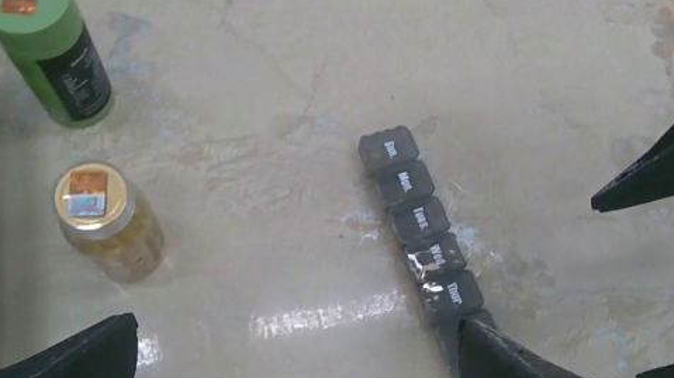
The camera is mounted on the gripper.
How far would my fingertips travel in a straight line to get to the round cap at (93, 196)?
[A] 8.3 cm
[B] 3.8 cm
[C] 18.0 cm
[D] 39.1 cm
C

